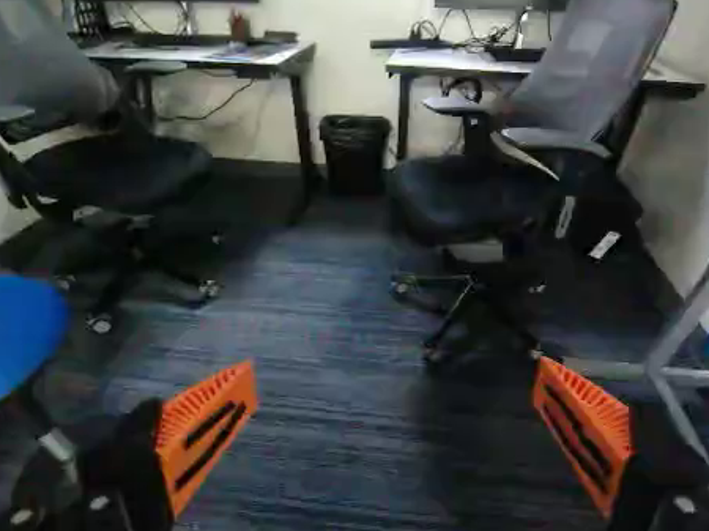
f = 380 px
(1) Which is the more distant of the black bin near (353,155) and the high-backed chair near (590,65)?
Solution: The black bin.
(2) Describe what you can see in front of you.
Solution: I see an office with a dark blue carpet, two grey-backed office chairs at desks against a pale wall, a black bin between the desks, part of a blue seat on the left, and my two orange gripper fingers in the foreground.
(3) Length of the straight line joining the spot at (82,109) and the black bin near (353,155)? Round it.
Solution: 1.2m.
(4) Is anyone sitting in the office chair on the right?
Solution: No, the office chair on the right is empty.
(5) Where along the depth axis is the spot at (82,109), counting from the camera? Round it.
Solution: 1.4m.
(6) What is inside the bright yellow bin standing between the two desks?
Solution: The bin between the desks is black, not yellow, and I can't see what is inside it.
